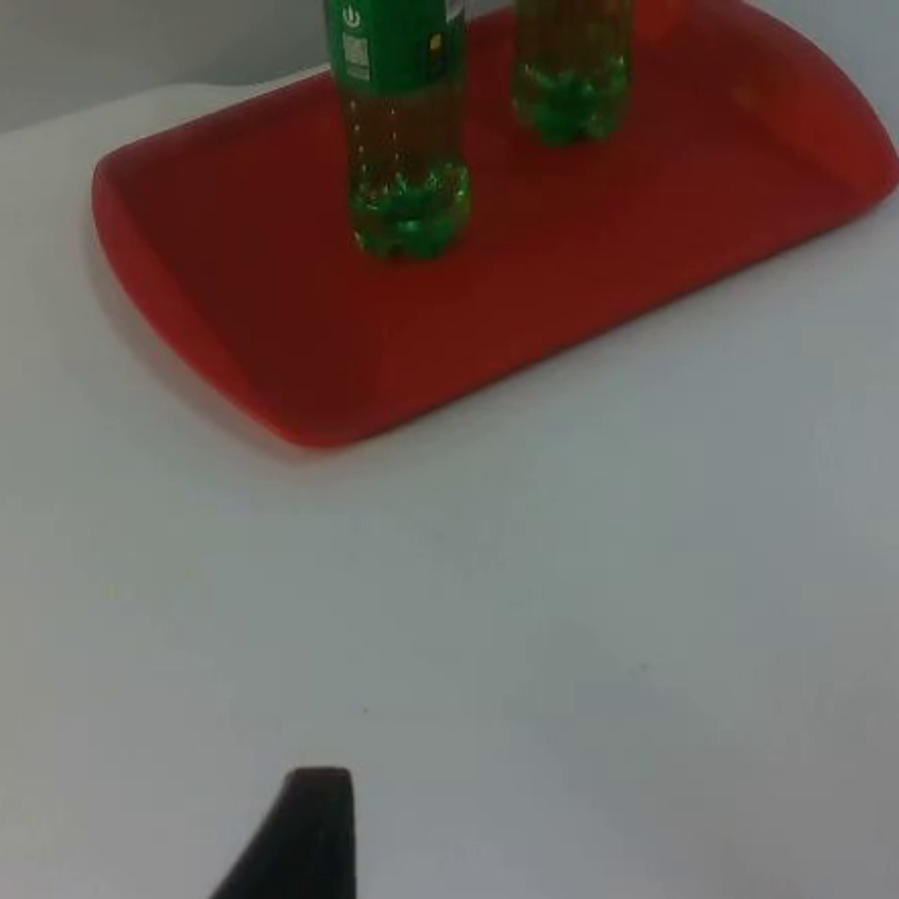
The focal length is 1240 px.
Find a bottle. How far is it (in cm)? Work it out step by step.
Location: (394, 49)
Endpoints: (348, 129), (459, 126)
Size in the image = √((459 − 348)² + (129 − 126)²) = 111 px
Real size ≈ 5.1 cm
Depth = focal length × real size / size in the image = 1240 × 5.1 / 111 = 57.0 cm
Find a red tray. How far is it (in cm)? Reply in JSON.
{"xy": [747, 151], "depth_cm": 65.8}
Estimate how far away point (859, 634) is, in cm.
46.7
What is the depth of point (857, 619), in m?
0.471
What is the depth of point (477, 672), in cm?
46.5
